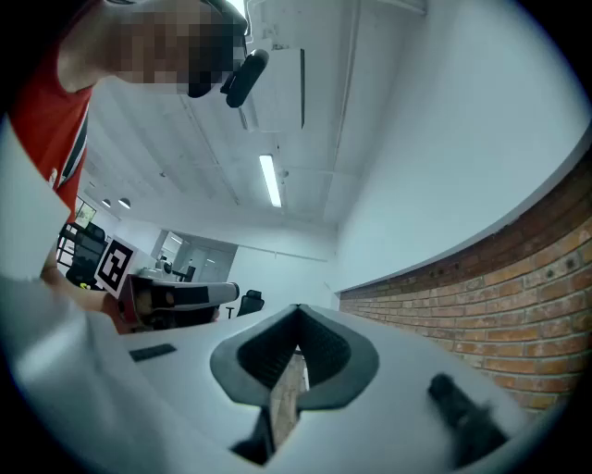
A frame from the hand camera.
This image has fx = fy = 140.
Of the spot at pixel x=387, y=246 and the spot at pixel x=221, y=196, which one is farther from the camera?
spot at pixel x=221, y=196

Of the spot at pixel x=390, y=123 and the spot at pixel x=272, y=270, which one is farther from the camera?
spot at pixel x=272, y=270

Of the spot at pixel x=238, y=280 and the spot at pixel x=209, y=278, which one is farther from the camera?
spot at pixel x=209, y=278

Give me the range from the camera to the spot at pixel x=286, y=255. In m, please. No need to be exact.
3.4

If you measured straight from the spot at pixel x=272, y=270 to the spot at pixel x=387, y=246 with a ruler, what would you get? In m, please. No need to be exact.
2.6

